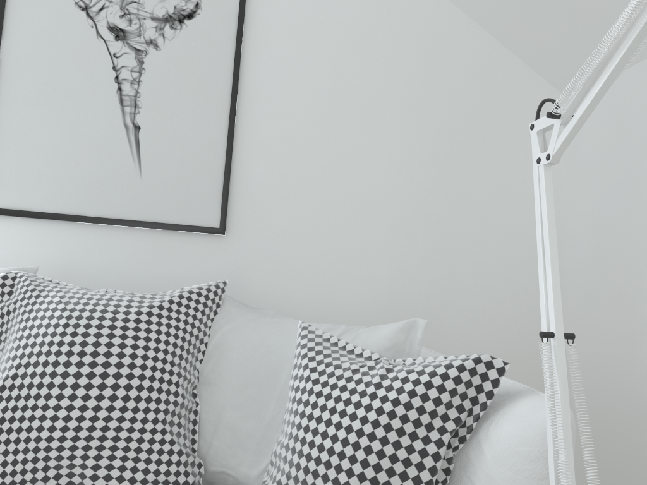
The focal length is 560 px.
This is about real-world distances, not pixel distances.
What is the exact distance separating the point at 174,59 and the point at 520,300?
1.38 metres

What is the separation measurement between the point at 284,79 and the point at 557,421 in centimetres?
152

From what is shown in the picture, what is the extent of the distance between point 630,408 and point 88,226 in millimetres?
1642

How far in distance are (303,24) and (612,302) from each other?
129 cm

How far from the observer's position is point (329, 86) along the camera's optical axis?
1.83 metres

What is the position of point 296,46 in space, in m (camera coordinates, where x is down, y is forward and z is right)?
(-0.64, 1.82, -0.09)

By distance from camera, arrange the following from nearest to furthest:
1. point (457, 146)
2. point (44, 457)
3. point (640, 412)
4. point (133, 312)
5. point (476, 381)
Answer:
1. point (476, 381)
2. point (44, 457)
3. point (133, 312)
4. point (640, 412)
5. point (457, 146)

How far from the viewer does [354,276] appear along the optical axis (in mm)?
1812

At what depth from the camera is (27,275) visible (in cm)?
132

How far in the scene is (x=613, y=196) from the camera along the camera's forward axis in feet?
5.57

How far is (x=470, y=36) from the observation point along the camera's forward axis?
1929 mm

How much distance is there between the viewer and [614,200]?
1.69m

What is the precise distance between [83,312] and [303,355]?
50 centimetres

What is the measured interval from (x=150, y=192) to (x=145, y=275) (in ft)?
0.83

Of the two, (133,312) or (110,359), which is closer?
(110,359)

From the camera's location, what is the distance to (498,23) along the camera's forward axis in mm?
1871

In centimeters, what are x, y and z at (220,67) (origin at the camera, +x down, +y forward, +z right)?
(-55, 177, -33)

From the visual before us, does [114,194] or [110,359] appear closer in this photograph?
[110,359]

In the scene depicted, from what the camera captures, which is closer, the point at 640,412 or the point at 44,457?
the point at 44,457

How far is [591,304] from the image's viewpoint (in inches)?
69.3

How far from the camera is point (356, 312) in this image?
181 cm

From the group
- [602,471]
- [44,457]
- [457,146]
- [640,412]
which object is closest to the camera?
[44,457]

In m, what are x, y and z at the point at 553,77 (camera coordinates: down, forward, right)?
(-0.57, 1.93, 0.79)
